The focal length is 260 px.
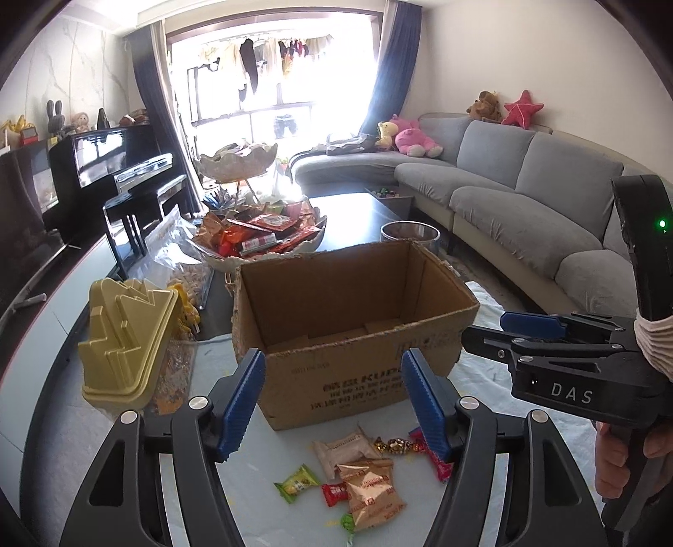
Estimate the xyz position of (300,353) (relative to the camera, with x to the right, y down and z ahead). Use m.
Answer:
(-0.025, 0.052, 0.192)

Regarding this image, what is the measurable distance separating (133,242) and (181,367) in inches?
76.11

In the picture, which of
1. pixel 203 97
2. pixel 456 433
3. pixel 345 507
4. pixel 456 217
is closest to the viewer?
pixel 456 433

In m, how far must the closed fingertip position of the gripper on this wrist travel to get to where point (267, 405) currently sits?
0.14

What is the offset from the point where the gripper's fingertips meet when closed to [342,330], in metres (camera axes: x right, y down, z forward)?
(0.014, 0.033, 0.265)

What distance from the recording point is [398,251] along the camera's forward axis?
0.34 m

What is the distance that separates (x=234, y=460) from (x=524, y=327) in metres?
0.32

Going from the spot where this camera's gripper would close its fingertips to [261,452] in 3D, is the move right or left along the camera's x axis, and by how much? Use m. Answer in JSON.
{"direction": "left", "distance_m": 0.084}

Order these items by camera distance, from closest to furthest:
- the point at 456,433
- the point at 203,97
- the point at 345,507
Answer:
the point at 456,433
the point at 345,507
the point at 203,97

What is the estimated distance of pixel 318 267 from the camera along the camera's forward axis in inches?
12.62

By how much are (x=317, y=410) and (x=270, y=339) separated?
147mm

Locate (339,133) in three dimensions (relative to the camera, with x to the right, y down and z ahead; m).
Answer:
(0.090, -2.141, 3.187)

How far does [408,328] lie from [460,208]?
114.3 cm

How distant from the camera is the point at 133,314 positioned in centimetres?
24.7

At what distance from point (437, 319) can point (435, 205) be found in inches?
53.90

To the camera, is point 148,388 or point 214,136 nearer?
point 148,388

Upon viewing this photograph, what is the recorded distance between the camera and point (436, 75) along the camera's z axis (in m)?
1.89

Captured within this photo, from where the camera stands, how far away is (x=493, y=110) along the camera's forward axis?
141.3 cm

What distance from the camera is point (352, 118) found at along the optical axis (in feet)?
10.37

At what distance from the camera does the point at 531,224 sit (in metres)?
0.75

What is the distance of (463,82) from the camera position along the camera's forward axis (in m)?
1.61

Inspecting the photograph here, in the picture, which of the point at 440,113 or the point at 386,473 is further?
the point at 440,113

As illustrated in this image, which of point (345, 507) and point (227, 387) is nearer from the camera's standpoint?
point (227, 387)

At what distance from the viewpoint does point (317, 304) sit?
353mm

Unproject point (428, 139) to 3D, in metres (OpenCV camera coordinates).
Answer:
(0.863, -1.324, 1.954)

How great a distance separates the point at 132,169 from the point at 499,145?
2470 millimetres

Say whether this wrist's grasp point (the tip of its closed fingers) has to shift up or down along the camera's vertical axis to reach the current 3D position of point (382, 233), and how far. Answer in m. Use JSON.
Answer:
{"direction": "up", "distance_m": 0.116}
